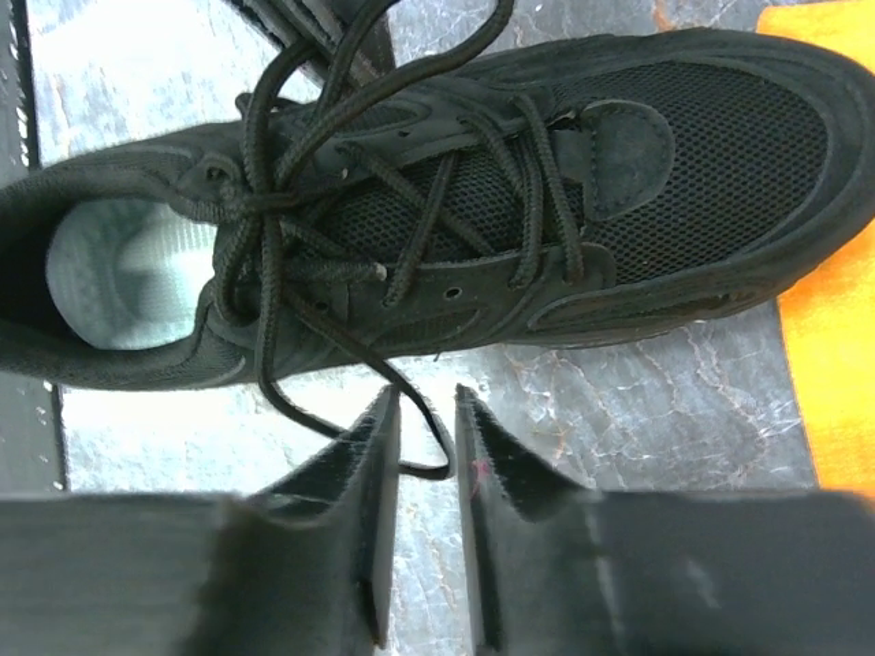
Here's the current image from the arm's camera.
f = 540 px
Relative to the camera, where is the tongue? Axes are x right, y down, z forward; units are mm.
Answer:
[46, -43, 131]
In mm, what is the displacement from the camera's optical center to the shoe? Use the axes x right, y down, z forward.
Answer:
[41, -34, 132]
